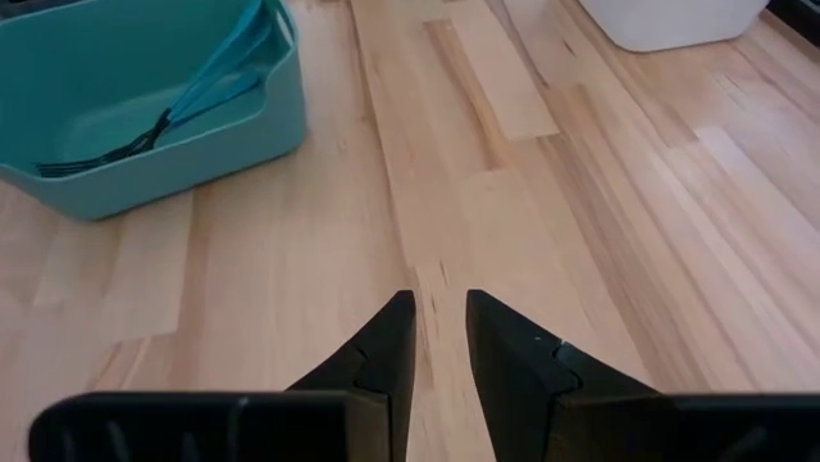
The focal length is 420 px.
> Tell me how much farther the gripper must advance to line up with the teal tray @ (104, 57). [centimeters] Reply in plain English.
Depth-wise, along the approach, the teal tray @ (104, 57) lies in front of the fingers by 24.5cm.
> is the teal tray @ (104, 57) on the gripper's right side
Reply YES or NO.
NO
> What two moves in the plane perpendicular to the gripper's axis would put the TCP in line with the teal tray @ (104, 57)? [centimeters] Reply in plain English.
To center the teal tray @ (104, 57) on the tool axis, the gripper moves 24.2cm left and 7.2cm up.
